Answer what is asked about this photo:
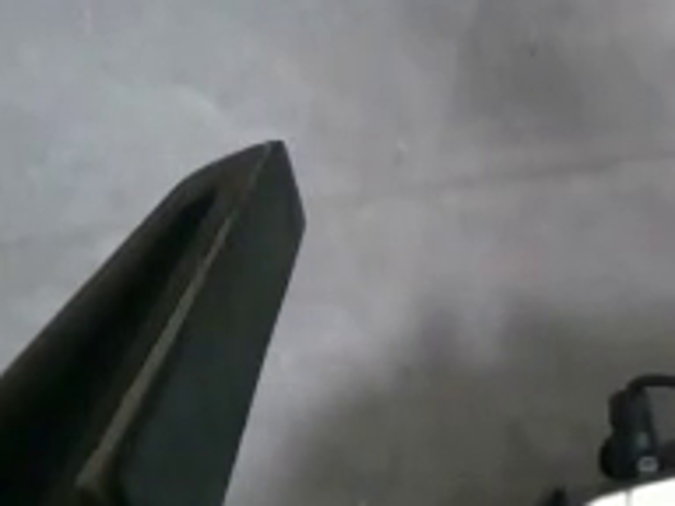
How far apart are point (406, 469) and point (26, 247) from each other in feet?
0.959

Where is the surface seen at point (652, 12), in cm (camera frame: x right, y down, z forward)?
(24.7, -19.2, 87.8)

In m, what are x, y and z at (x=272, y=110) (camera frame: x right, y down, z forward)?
(-0.041, -0.102, 0.857)

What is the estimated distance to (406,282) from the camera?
2.749 ft

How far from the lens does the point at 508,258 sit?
2.762 ft

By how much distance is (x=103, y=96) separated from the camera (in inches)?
33.62

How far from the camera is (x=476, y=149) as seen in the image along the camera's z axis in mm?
856

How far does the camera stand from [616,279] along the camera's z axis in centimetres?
84.0

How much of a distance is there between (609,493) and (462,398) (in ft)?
0.860

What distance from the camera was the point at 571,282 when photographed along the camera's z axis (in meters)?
0.838

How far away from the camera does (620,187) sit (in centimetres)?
85.2

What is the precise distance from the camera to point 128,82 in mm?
856

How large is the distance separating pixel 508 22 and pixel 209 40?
0.217m

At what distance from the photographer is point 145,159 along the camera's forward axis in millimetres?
849

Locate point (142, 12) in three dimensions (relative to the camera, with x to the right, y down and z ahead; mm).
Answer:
(-130, -171, 864)
